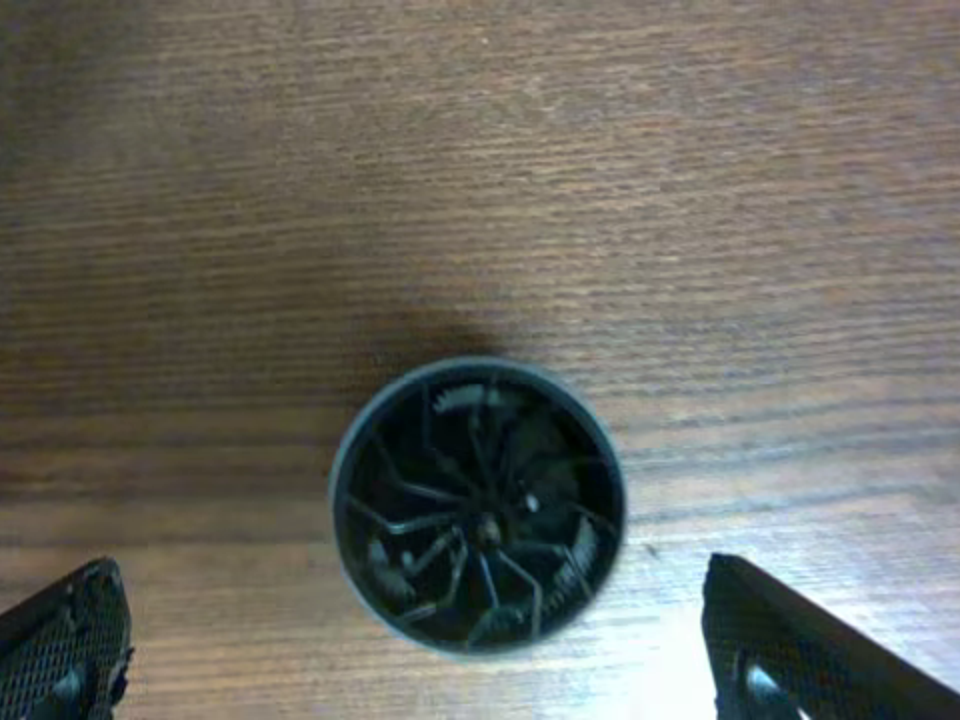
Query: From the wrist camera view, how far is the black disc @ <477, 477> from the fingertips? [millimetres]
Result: 27 millimetres
